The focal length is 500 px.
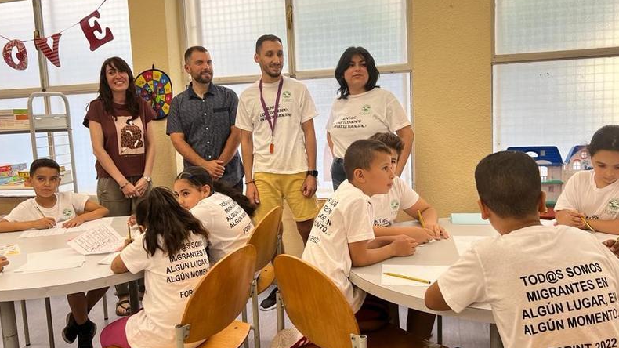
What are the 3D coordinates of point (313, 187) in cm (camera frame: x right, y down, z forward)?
(3, 8, 307)

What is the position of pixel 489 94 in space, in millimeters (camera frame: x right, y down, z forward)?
(1175, -520, 3318)

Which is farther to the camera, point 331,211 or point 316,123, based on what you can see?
point 316,123

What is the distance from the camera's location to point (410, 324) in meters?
2.22

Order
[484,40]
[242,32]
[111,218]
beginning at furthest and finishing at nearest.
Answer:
[242,32]
[484,40]
[111,218]

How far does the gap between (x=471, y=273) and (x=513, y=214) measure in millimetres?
173

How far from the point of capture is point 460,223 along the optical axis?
2.36 m

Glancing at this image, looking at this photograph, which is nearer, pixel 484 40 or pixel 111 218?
pixel 111 218

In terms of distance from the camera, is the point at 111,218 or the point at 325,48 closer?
the point at 111,218

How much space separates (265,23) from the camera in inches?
152

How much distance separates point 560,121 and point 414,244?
6.99 ft

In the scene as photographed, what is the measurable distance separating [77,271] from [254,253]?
2.13 ft

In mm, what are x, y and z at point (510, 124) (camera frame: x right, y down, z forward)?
(1379, -342, 3488)

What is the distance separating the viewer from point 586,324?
44.2 inches

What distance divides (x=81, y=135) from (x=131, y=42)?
1003mm

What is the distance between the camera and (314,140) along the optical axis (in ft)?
10.3

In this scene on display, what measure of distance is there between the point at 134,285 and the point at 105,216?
1.86 ft

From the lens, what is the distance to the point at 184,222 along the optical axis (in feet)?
5.87

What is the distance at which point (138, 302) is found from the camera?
2620mm

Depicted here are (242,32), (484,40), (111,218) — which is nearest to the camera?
(111,218)

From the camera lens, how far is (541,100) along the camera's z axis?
344 cm

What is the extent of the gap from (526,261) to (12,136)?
4746 mm

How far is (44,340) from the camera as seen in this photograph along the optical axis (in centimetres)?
287
